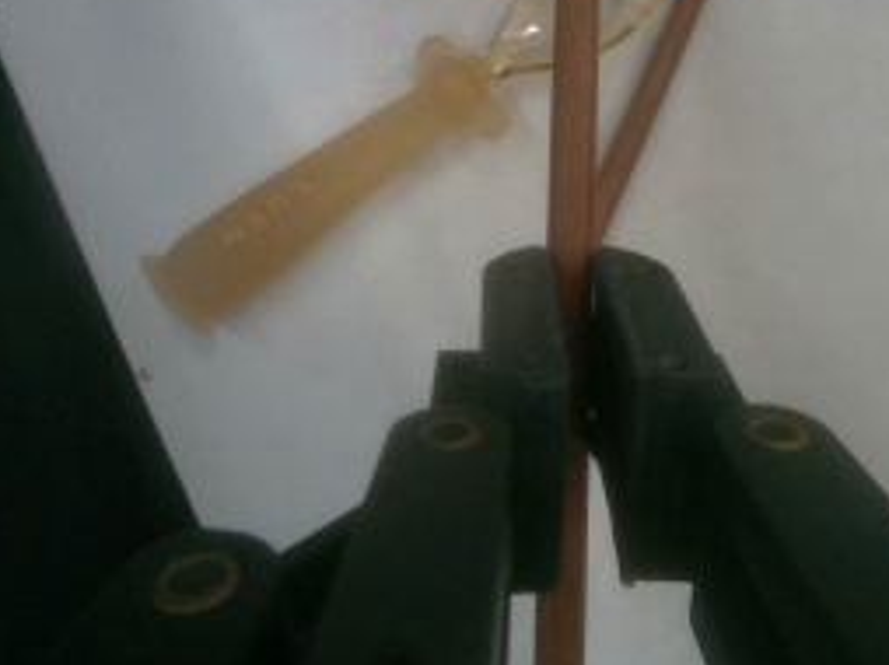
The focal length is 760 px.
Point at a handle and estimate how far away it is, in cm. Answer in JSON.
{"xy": [232, 253], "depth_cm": 14.8}
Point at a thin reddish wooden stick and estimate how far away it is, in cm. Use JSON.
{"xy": [631, 138], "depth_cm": 17.0}
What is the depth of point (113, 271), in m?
0.17
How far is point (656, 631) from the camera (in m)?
0.16
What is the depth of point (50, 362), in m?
0.19
